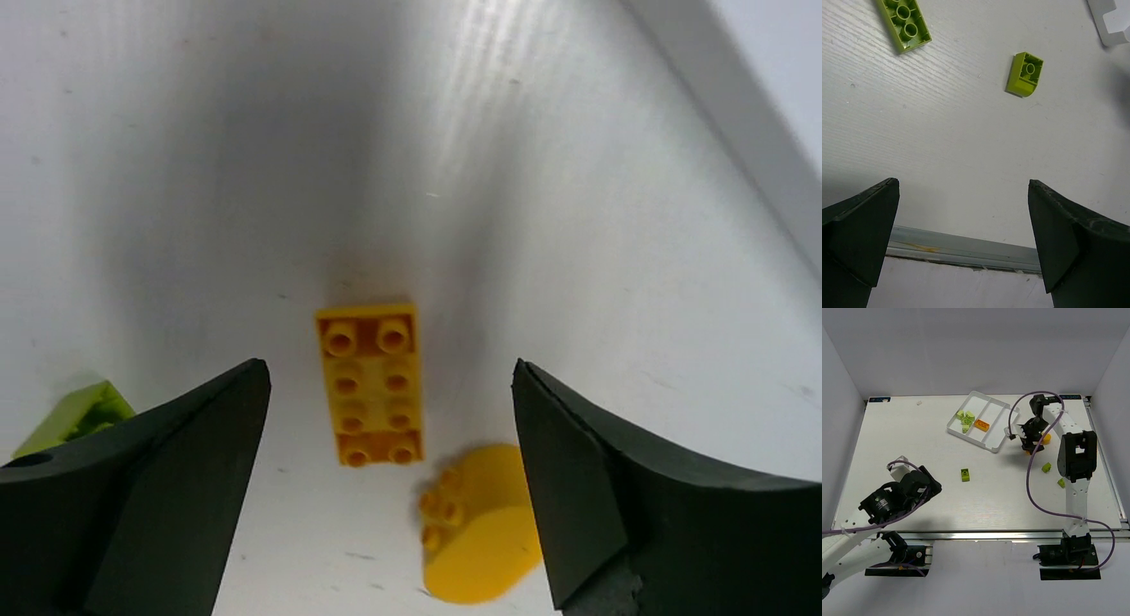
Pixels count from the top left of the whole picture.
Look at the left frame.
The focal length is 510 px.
**Question:** Would you mind estimating how wide the orange two-by-four brick at (372, 383) is? Answer in meters. Digits only.
**Answer:** 0.030

**Question:** Give me the depth of the orange two-by-four brick at (372, 383). Answer in meters. Digits only.
**Answer:** 0.162

